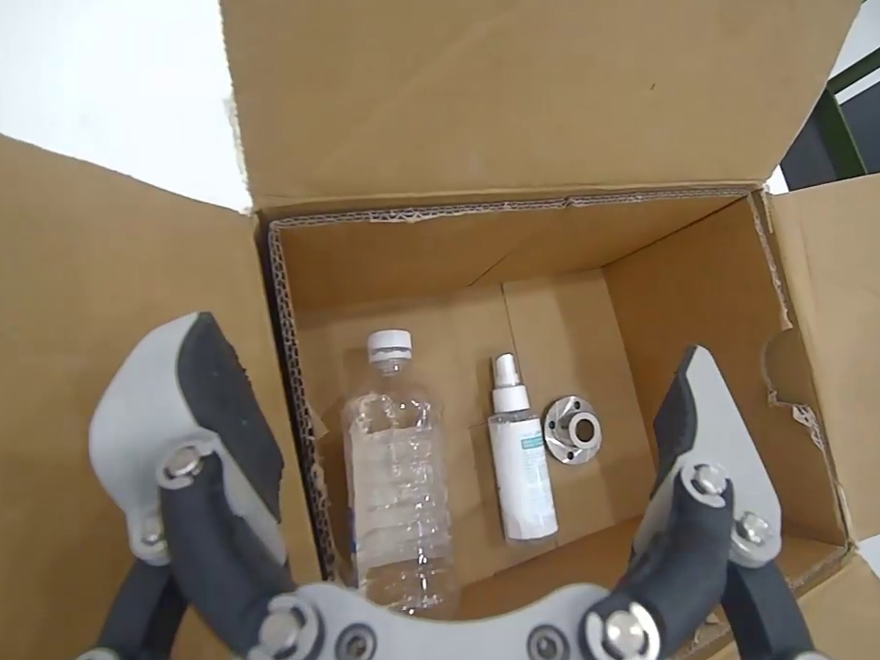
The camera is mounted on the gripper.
[request] is the small spray bottle thinner than 3.1 inches across
[A] No
[B] Yes
[reply] B
[request] what length is the small spray bottle
[A] 11.1 inches
[B] 2.4 inches
[C] 1.1 inches
[D] 5.2 inches
[reply] D
[request] Distance of the small spray bottle from the lens?
[A] 3.8 inches
[B] 2.0 inches
[C] 12.6 inches
[D] 6.9 inches
[reply] C
